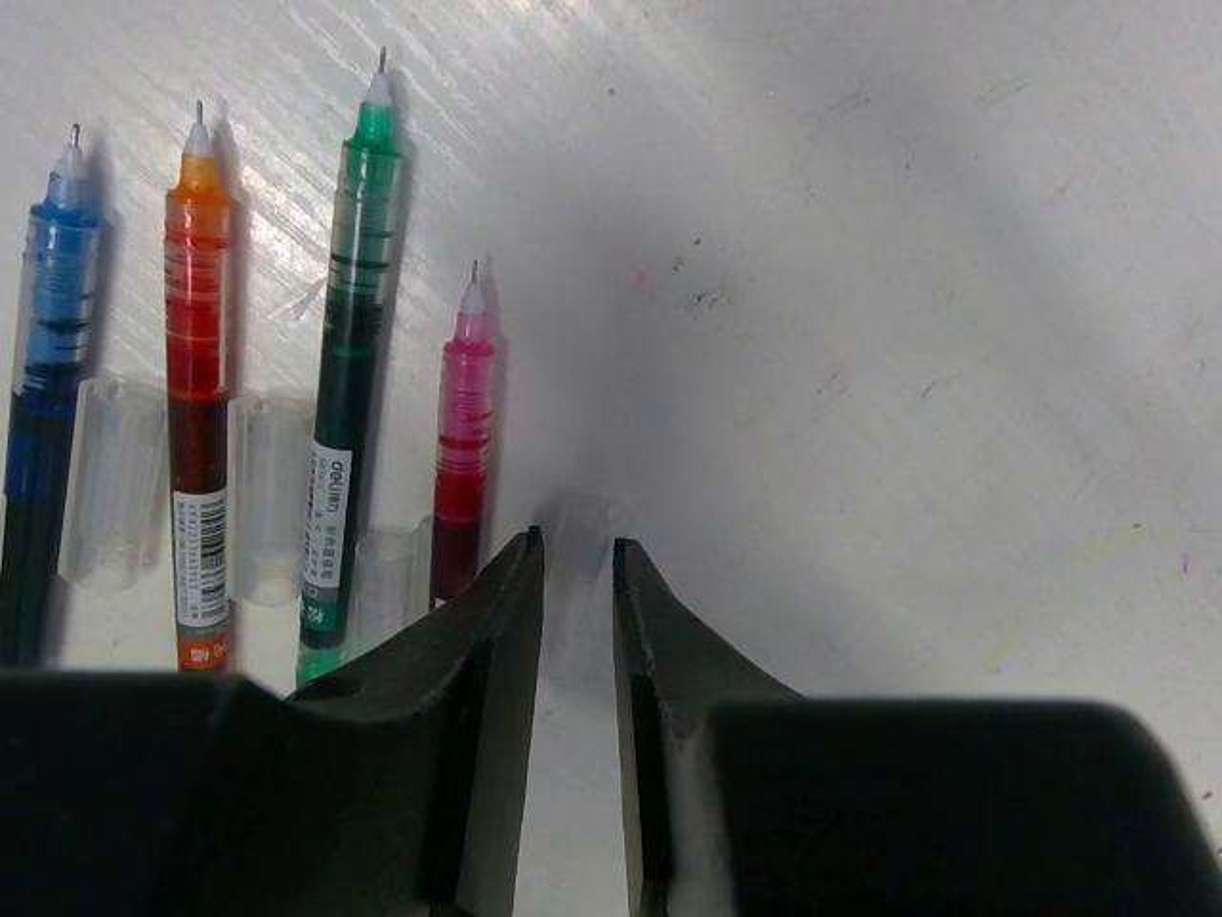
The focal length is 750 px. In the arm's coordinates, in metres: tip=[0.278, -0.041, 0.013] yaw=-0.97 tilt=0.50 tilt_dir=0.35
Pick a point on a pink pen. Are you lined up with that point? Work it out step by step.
Pink pen: pixel (468, 358)
Where the gripper would land: (576, 537)
Offset right in the image ≈ -0.019 m
Offset up in the image ≈ 0.041 m
Image right, in the arm's axes = (cos(yaw), sin(yaw)) = (cos(-0.97), sin(-0.97)) = (0.565, -0.825)
Image up, in the arm's axes = (-sin(yaw), cos(yaw)) = (0.825, 0.565)
Move = offset right × image right + offset up × image up = -0.019 × (0.565, -0.825) + 0.041 × (0.825, 0.565) = (0.023, 0.039) m
New position = tip + move = (0.278, -0.041) + (0.023, 0.039) = (0.301, -0.002) m
Length of the move = √(0.023² + 0.039²) = 0.045 m
Lined up (within 0.02 m)? 0.045 ≥ 0.02, so no
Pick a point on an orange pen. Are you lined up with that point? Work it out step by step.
Orange pen: pixel (197, 205)
Where the gripper would land: (576, 537)
Offset right in the image ≈ -0.060 m
Offset up in the image ≈ 0.067 m
Image right, in the arm's axes = (cos(yaw), sin(yaw)) = (cos(-0.97), sin(-0.97)) = (0.565, -0.825)
Image up, in the arm's axes = (-sin(yaw), cos(yaw)) = (0.825, 0.565)
Move = offset right × image right + offset up × image up = -0.060 × (0.565, -0.825) + 0.067 × (0.825, 0.565) = (0.021, 0.087) m
New position = tip + move = (0.278, -0.041) + (0.021, 0.087) = (0.299, 0.046) m
Length of the move = √(0.021² + 0.087²) = 0.089 m
Lined up (within 0.02 m)? 0.089 ≥ 0.02, so no
